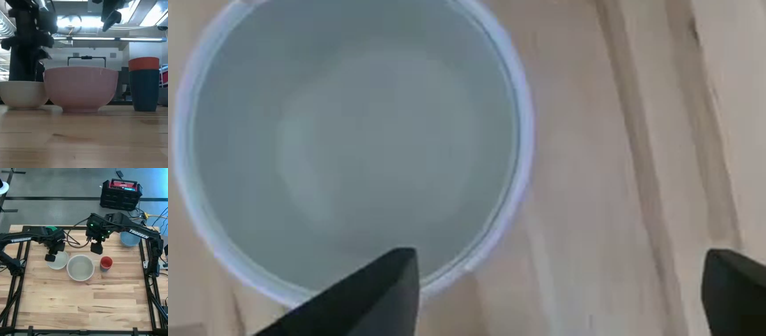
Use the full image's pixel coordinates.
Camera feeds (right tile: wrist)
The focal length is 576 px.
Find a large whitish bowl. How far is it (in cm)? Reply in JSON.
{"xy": [356, 127], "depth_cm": 37.6}
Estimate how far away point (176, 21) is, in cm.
38.9
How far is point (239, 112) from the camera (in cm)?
32.2
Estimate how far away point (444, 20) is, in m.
0.318
